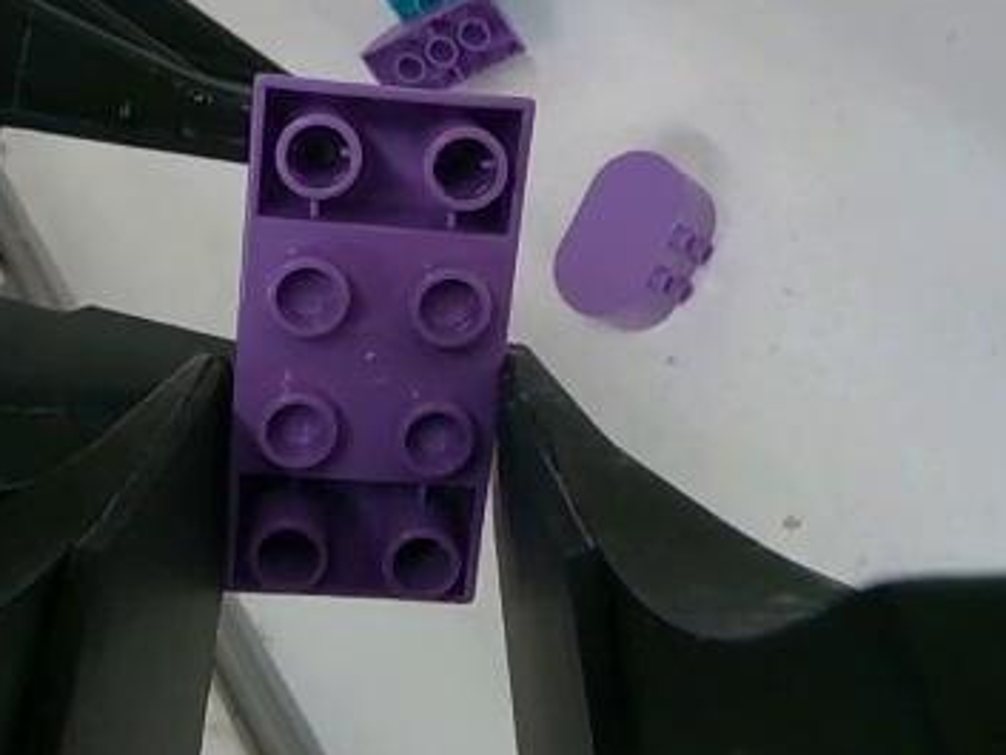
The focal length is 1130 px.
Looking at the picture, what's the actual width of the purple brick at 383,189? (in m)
About 0.031 m
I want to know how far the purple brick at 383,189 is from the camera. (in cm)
About 12.9 cm
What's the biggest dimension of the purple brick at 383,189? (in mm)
About 61 mm
